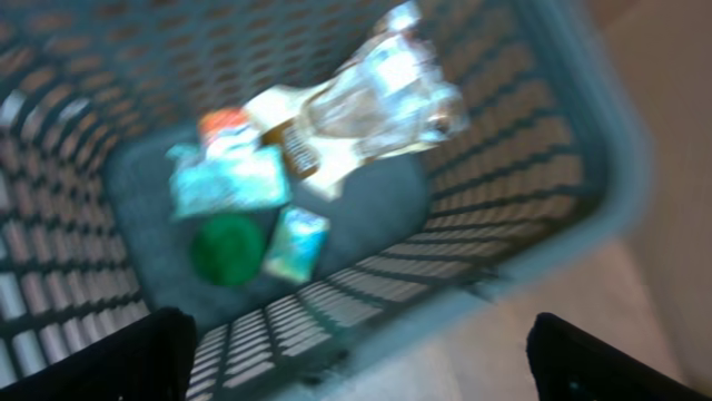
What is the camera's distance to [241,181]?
40.4cm

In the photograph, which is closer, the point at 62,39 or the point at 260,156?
the point at 62,39

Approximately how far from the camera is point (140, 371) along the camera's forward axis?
0.253 feet

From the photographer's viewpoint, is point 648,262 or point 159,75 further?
point 648,262

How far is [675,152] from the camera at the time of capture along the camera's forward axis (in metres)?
0.53

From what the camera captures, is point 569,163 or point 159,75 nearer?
point 569,163

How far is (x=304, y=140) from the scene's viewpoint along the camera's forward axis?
405 millimetres

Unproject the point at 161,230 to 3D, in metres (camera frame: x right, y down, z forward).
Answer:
(-0.215, 0.031, 0.396)

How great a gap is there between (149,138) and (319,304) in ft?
0.90

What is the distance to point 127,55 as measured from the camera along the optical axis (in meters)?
0.29

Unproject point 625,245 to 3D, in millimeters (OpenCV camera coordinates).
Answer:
(450, 74, 600)

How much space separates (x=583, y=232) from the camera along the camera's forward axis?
0.24 metres

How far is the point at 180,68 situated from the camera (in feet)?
1.09

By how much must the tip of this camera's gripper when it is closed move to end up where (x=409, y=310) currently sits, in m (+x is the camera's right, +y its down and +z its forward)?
(0.031, 0.028, 0.110)

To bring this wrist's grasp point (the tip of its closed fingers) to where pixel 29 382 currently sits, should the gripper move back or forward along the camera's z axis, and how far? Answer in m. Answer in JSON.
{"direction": "back", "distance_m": 0.037}

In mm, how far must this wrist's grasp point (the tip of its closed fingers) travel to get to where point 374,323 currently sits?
118

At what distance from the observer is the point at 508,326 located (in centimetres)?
51.3

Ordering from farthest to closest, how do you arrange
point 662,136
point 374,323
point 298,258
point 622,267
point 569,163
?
point 622,267 > point 662,136 > point 298,258 > point 569,163 > point 374,323

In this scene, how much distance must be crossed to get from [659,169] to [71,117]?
76.2cm

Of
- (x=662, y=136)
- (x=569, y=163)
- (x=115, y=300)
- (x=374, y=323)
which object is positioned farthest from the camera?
(x=662, y=136)

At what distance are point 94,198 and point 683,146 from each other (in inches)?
29.76

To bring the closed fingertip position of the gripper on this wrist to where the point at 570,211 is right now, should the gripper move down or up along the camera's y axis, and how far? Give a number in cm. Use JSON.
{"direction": "up", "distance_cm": 2.6}

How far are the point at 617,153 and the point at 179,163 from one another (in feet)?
1.34

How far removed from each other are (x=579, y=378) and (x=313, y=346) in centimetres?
16.1

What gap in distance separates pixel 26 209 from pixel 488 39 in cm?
38.5

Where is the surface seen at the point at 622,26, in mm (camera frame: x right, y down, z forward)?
(421, -278, 568)

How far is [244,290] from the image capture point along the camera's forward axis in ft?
1.33
